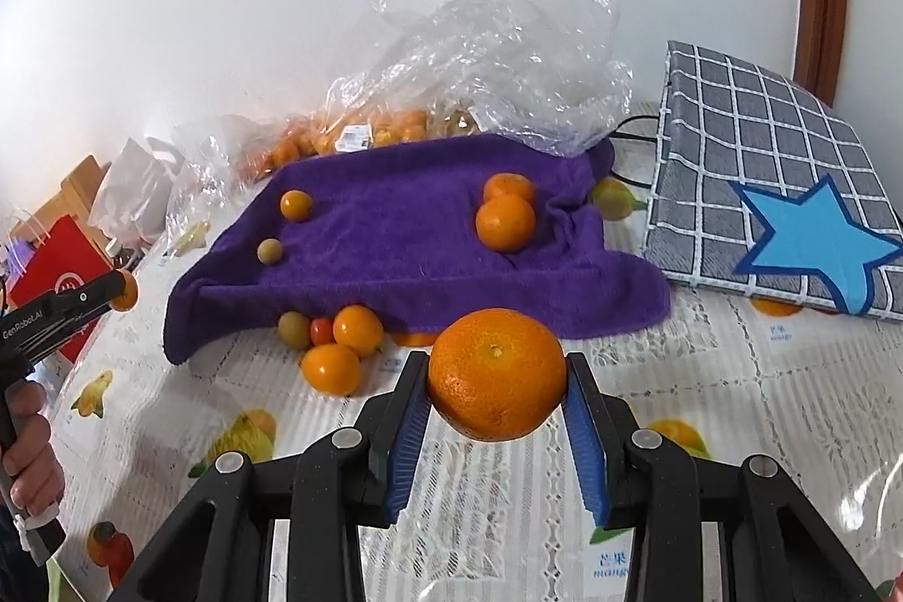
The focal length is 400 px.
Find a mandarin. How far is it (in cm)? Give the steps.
Pixel: (497, 383)
Endpoints: (427, 375), (566, 375)
Apparent span = 566 - 427 = 139 px
Real span ≈ 3.8 cm
Depth = focal length · real span / apparent span = 400 · 3.8 / 139 = 10.9 cm
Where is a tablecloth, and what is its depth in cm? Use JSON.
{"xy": [781, 404], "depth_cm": 17.3}
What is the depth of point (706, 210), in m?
0.275
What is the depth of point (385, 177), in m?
0.406
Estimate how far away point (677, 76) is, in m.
0.351
